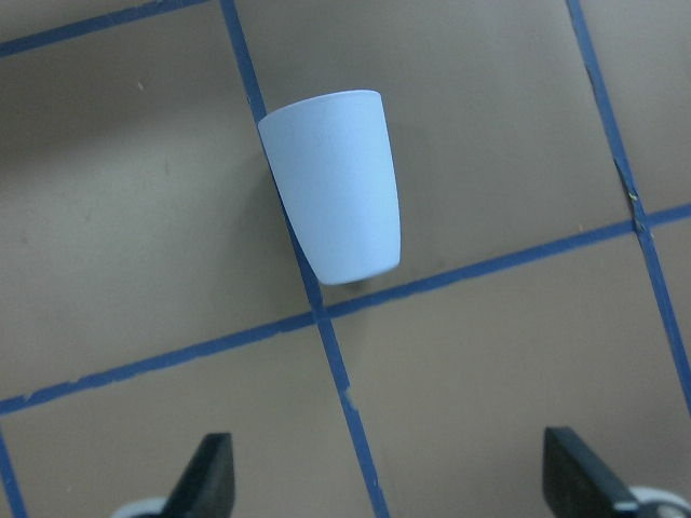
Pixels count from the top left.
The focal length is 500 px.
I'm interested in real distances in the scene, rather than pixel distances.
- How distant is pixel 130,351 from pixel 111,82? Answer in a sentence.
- My estimate is 18.7cm.
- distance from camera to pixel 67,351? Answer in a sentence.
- It's about 34.2cm away.
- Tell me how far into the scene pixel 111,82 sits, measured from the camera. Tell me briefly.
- Estimated at 34.7cm.
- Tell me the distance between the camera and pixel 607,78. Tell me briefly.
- Somewhere near 36.2cm.
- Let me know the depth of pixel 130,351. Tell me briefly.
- Somewhere near 34.4cm.
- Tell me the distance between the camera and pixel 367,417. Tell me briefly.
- Looks like 35.0cm.
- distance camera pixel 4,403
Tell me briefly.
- Approximately 34.0cm.
